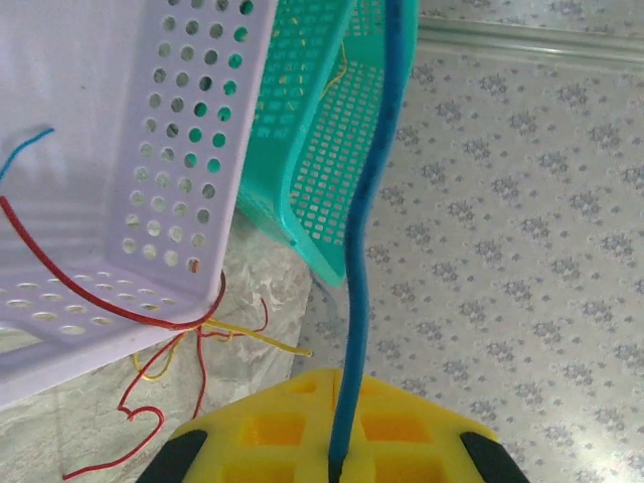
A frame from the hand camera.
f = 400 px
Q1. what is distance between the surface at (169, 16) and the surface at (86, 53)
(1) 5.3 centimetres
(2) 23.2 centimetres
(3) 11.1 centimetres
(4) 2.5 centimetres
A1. 1

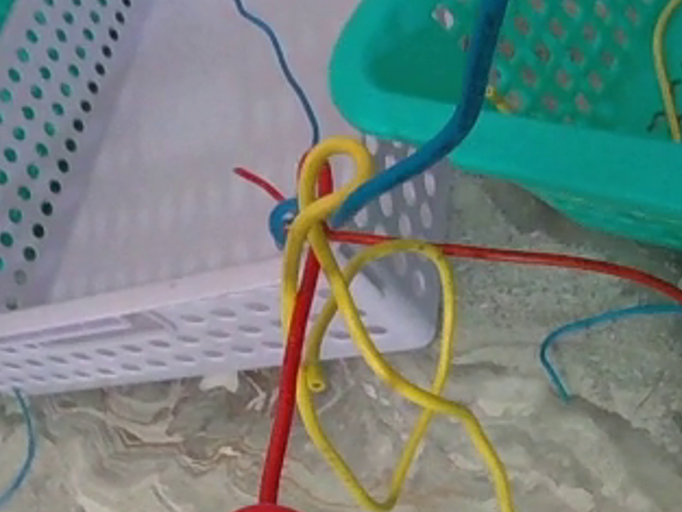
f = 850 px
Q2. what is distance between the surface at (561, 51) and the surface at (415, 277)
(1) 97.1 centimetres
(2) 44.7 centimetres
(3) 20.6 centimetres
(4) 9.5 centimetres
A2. 4

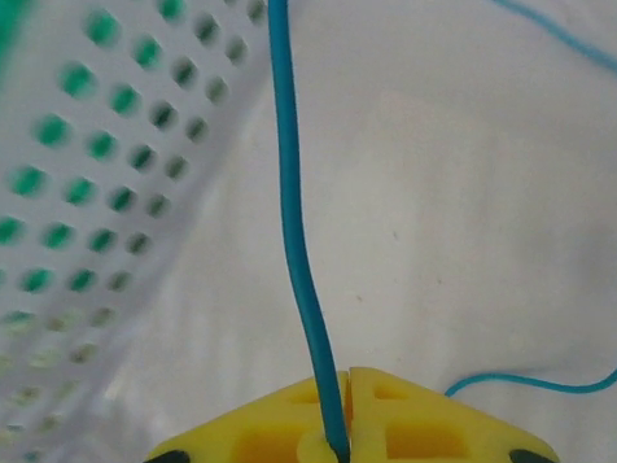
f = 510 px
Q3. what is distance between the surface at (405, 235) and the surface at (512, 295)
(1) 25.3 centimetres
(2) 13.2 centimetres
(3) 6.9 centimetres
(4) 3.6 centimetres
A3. 4

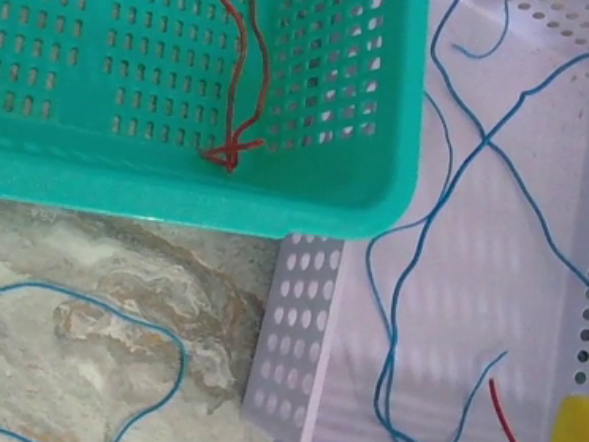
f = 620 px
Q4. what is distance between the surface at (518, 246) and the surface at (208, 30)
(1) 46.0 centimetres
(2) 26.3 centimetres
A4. 2

